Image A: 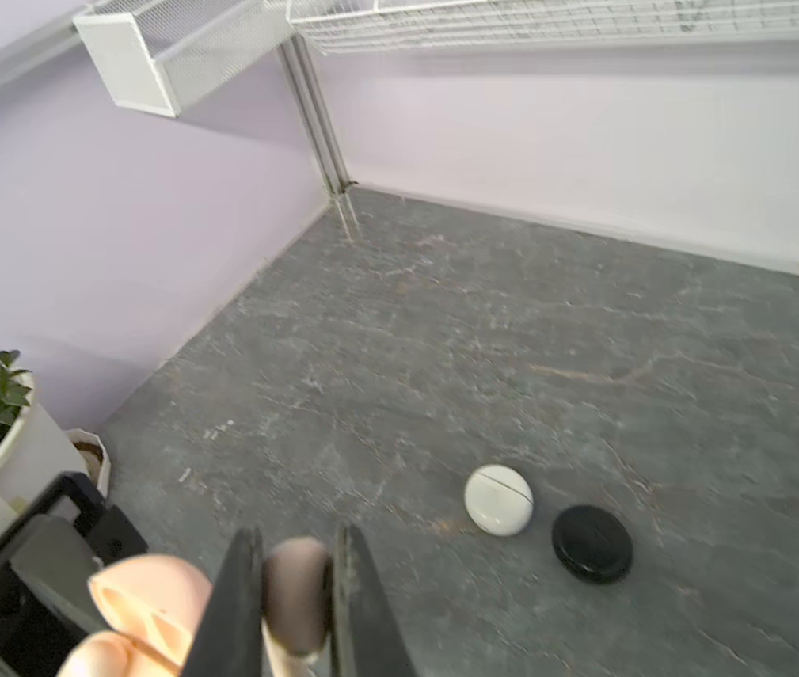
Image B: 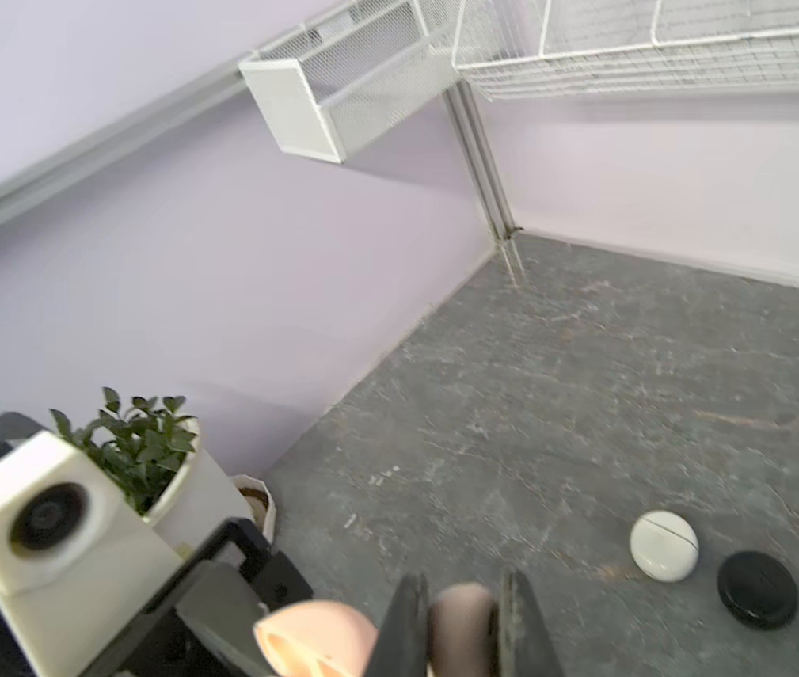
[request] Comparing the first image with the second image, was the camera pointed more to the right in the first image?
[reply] yes
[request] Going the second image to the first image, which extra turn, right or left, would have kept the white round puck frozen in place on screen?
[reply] left
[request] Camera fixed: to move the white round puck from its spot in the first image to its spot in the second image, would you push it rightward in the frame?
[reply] yes
